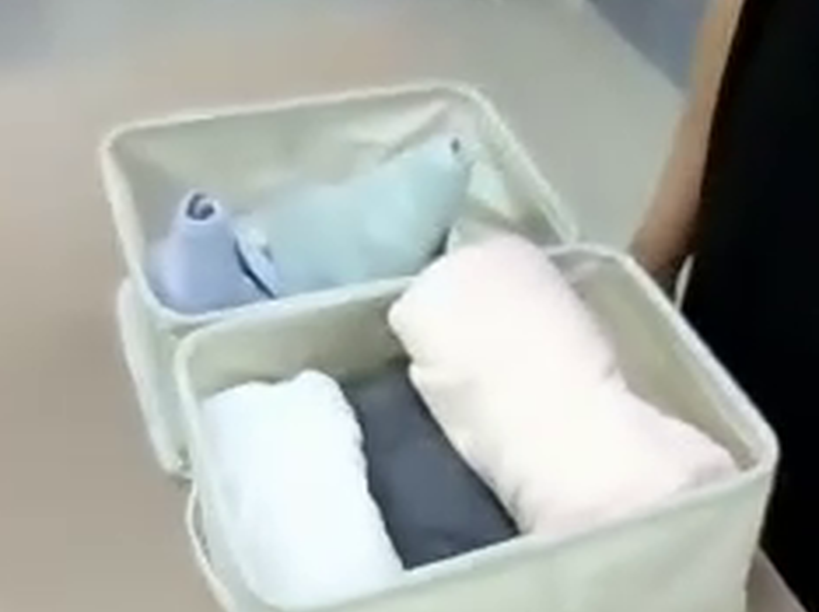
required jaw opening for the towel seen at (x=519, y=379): 10cm
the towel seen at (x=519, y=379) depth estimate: 67cm
